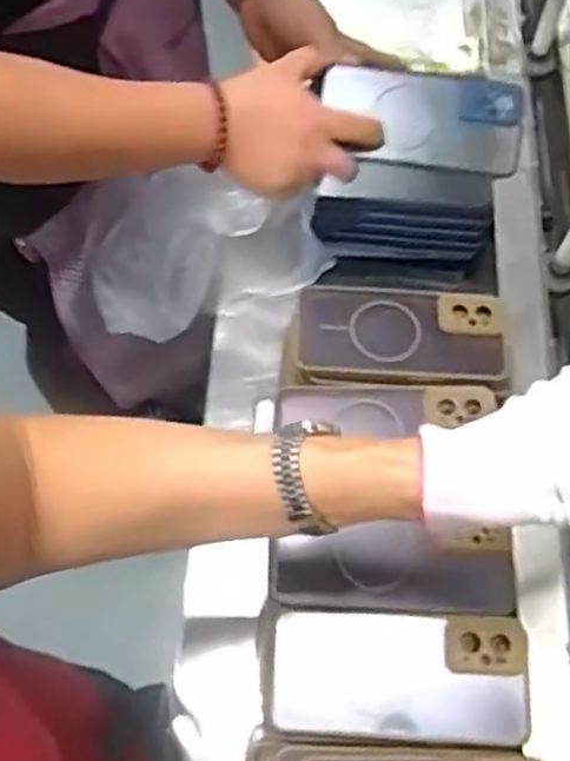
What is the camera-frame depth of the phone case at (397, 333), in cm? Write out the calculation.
Edge pixels: (291, 331), (504, 339)
Actual span across the view ~ 16.6 cm
Span in the image = sqrt((504 - 291)**2 + (339 - 331)**2) = 213 px
Focal length ~ 820 px
Depth = focal length * actual span / span in the image = 820 * 16.6 / 213 = 63.9 cm
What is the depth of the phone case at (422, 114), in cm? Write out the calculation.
Edge pixels: (321, 100), (522, 127)
Actual span across the view ~ 16.4 cm
Span in the image = sqrt((522 - 321)**2 + (127 - 100)**2) = 203 px
Depth = focal length * actual span / span in the image = 820 * 16.4 / 203 = 66.2 cm
